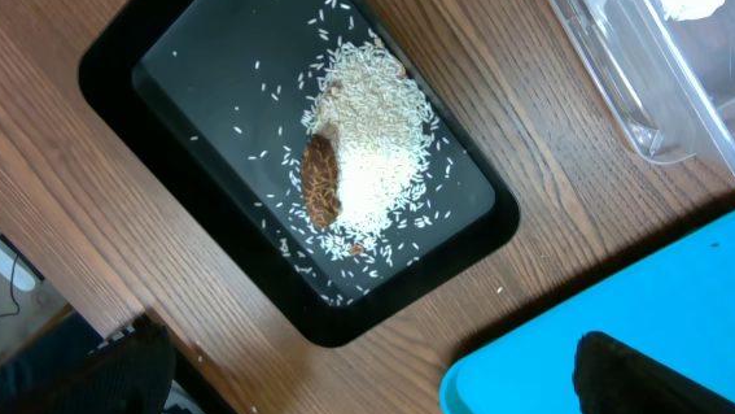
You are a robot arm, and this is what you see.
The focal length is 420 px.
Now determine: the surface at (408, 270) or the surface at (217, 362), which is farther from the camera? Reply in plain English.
Between the surface at (408, 270) and the surface at (217, 362), the one lying at greater depth is the surface at (217, 362).
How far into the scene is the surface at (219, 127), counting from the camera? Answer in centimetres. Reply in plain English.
The distance between the lens and the surface at (219, 127) is 31.3 cm.
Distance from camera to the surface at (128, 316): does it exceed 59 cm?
Nope
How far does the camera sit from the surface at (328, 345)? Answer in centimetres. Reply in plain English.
The surface at (328, 345) is at a depth of 33.2 cm.
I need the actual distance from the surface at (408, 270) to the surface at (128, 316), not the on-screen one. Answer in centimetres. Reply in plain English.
The segment joining the surface at (408, 270) and the surface at (128, 316) has a length of 26.1 cm.
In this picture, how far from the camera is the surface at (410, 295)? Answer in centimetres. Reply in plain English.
The surface at (410, 295) is at a depth of 32.0 cm.
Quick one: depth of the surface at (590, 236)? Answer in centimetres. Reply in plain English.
From where the picture was taken, the surface at (590, 236) is about 30.6 cm away.
